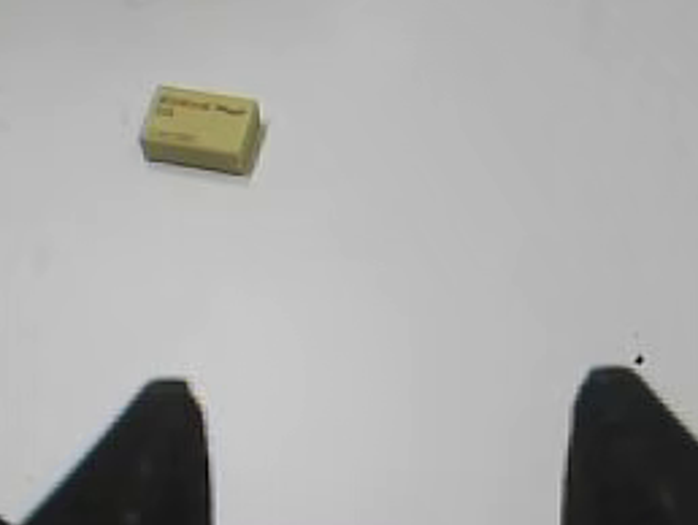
Along the camera's viewing axis, the point at column 36, row 464 is 0.341 m out.
In this image, the depth of the point at column 601, row 36 is roughly 0.398 m.
The depth of the point at column 347, row 309 is 0.356 m.
The Euclidean distance from the point at column 601, row 258 to the point at column 347, row 309 measures 0.071 m.
